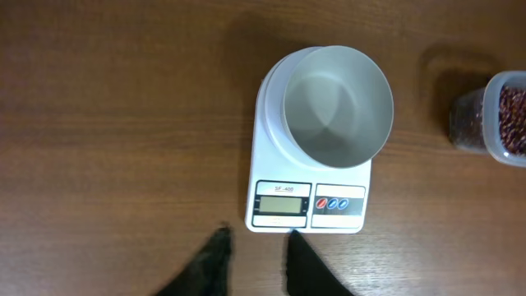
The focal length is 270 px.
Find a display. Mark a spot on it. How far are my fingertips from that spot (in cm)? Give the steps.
Where the fingertips would meet: pixel (260, 242), depth ≈ 9.5 cm
Display: pixel (274, 205), depth ≈ 31.0 cm
Ahead = object depth - fingertip depth = 31.0 - 9.5 = 21.5 cm
Right of the fingertips ≈ 1.4 cm
Down from the fingertips ≈ 3.2 cm
Distance = √(ahead² + right² + down²) = √(21.5² + 1.4² + 3.2²) = 21.8 cm
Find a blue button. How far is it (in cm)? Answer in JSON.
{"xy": [333, 202], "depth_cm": 32.8}
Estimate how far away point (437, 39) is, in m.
0.396
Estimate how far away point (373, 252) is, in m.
0.363
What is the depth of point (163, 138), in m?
0.299
